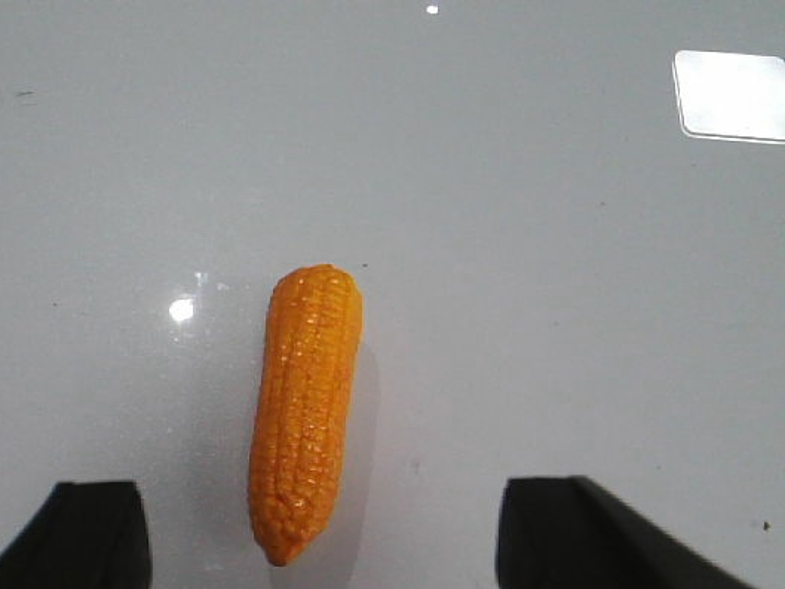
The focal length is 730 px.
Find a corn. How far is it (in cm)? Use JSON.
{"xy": [315, 315], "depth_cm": 32.2}
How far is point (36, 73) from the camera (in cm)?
46.2
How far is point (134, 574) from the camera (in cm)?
10.6
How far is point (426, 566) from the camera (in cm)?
31.2
